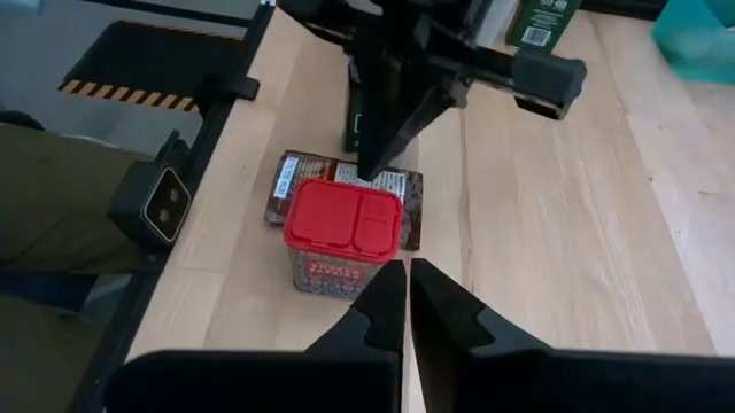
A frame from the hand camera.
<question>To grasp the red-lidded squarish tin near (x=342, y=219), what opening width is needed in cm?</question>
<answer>6.5 cm</answer>
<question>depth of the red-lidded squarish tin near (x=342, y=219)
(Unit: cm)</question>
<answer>21.4 cm</answer>
